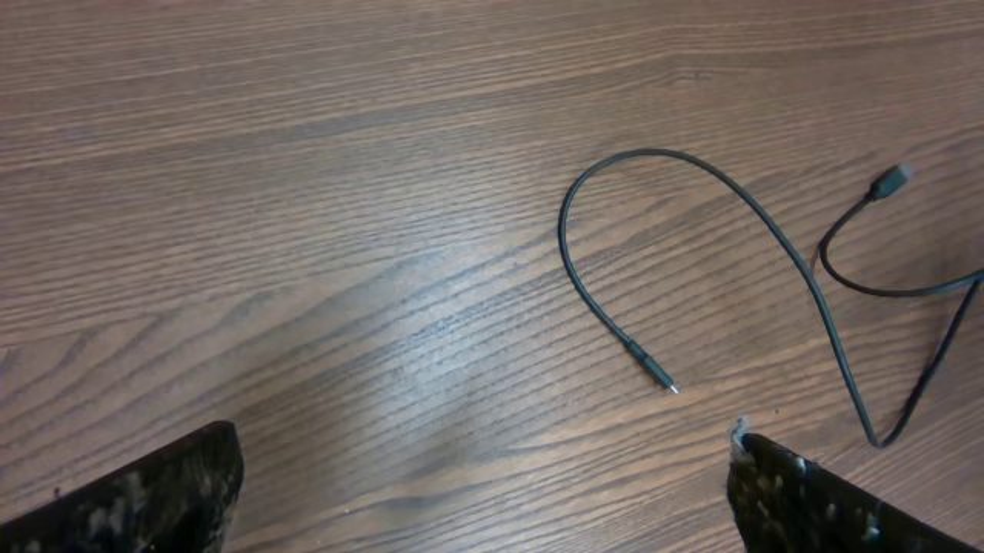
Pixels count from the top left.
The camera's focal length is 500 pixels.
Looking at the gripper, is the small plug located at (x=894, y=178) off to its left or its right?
The small plug located at (x=894, y=178)? right.
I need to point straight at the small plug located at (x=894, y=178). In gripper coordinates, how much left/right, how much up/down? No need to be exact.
It's 0.31 m right and 0.03 m down in the gripper's frame.
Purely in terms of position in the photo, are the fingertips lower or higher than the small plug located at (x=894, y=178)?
In the photo, the fingertips appear lower than the small plug located at (x=894, y=178).
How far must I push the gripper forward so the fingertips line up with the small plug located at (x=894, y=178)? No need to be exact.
That'd be 0.31 m.
